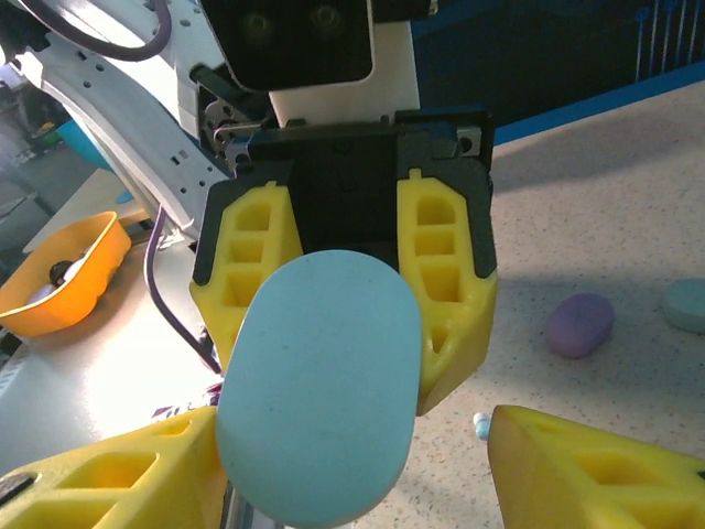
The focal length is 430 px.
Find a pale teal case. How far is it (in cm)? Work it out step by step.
Position in the image: (685, 304)
Opposite edges: (683, 279), (683, 330)
Size in pixels = 330 - 279 = 51 px
Actual size ~ 4.1 cm
Distance = focal length * actual size / size in pixels = 430 * 4.1 / 51 = 34.6 cm
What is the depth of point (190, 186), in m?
0.388
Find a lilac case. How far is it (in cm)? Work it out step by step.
Position in the image: (581, 324)
Opposite edges: (554, 351), (606, 298)
Size in pixels = sqrt((606 - 554)**2 + (351 - 298)**2) = 74 px
Actual size ~ 6.2 cm
Distance = focal length * actual size / size in pixels = 430 * 6.2 / 74 = 36.0 cm
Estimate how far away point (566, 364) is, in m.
0.353
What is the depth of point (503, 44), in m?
0.624
